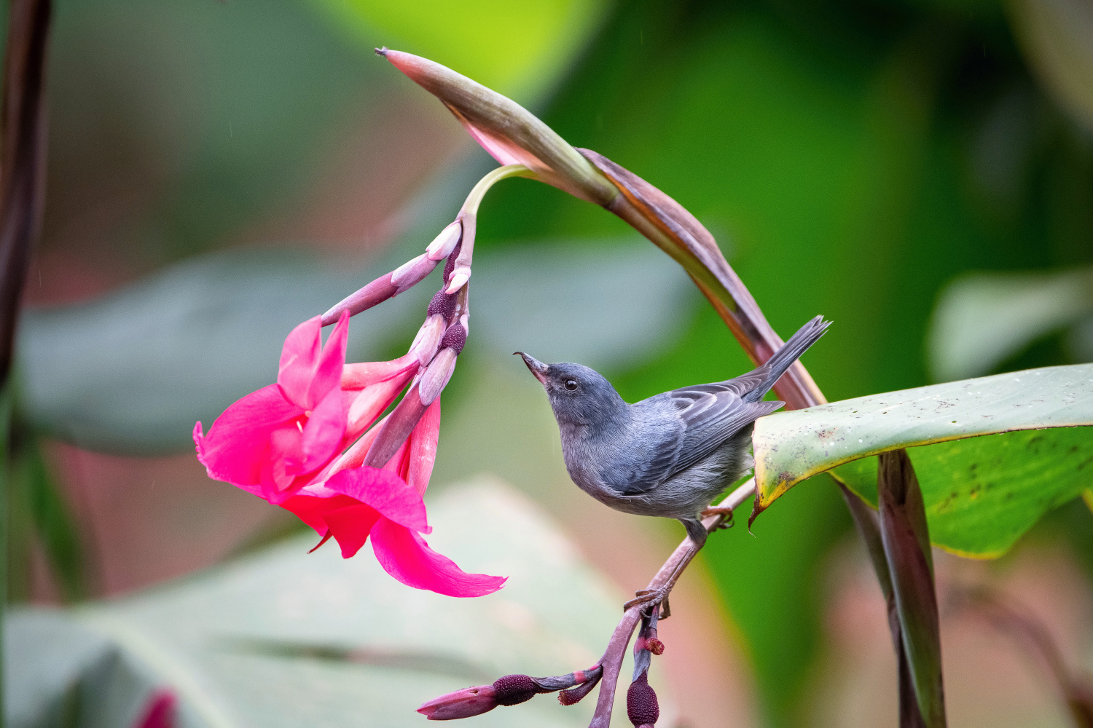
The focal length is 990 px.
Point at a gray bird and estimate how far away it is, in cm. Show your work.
Location: (662, 434)
Opposite edges: (562, 452), (780, 406)
Span in the image = sqrt((780 - 562)**2 + (452 - 406)**2) = 223 px
Real span ~ 8.0 cm
Distance from the camera = focal length * real span / span in the image = 990 * 8.0 / 223 = 35.5 cm
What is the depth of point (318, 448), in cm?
28.0
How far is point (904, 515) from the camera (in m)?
0.338
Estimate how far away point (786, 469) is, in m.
0.279
